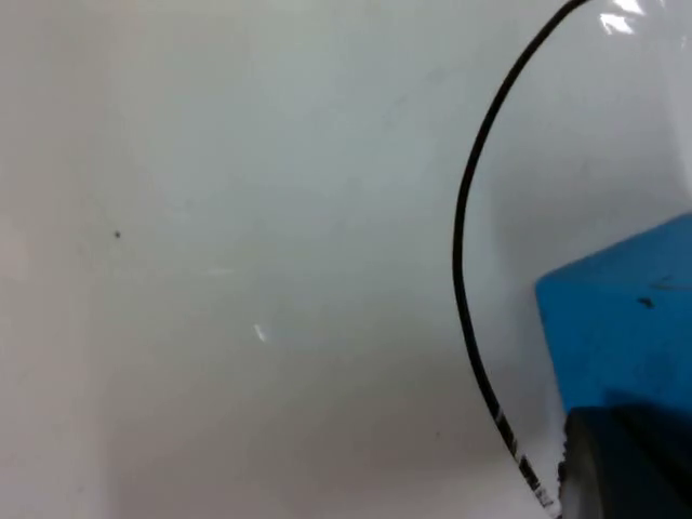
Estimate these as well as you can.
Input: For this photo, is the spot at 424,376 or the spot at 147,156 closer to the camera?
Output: The spot at 147,156.
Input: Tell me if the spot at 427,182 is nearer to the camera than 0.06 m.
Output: Nope.
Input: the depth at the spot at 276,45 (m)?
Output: 0.120 m.
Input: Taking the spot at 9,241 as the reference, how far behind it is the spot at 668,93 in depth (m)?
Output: 0.060 m.
